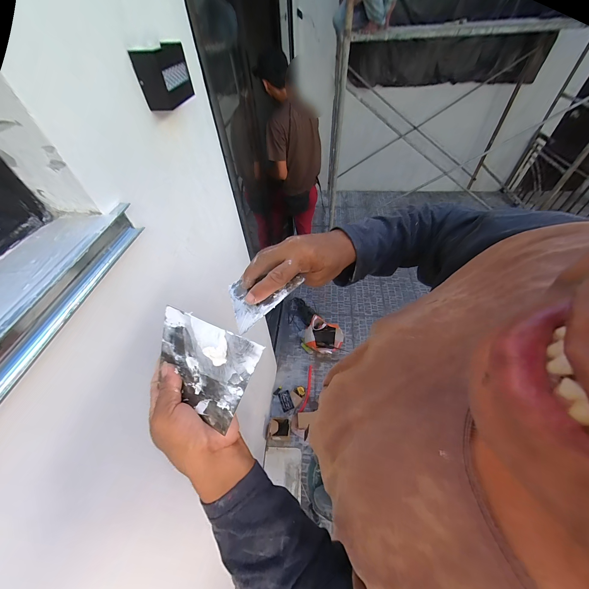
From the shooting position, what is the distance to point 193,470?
22.9 cm

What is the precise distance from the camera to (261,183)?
6.454 feet

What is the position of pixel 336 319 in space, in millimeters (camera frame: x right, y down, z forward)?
(438, 262, 2574)

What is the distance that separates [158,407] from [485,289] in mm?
337

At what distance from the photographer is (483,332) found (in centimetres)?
19.9

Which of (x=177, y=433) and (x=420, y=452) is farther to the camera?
(x=177, y=433)

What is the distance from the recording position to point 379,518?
0.209m

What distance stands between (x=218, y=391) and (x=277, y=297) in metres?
0.115

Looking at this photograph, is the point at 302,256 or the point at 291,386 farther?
the point at 291,386

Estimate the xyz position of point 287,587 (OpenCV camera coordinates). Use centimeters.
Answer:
(-0.7, 28.7, 24.4)

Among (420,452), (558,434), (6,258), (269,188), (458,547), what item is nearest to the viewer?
(558,434)

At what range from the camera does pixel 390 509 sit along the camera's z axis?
0.201 meters

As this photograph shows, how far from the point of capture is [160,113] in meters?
0.462

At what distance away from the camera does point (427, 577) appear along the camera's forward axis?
15.6 centimetres

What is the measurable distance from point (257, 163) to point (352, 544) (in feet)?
6.409

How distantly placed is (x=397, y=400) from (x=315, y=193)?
2351mm

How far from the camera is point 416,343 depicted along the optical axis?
0.265m

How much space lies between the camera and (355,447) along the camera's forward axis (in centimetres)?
28.1

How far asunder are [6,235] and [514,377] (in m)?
0.518

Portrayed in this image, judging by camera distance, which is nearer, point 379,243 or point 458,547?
point 458,547

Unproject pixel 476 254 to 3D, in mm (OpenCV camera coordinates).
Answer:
(204, -45, 279)

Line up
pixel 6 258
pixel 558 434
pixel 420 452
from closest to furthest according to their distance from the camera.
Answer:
pixel 558 434 → pixel 420 452 → pixel 6 258

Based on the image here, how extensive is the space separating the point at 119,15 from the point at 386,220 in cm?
51.4
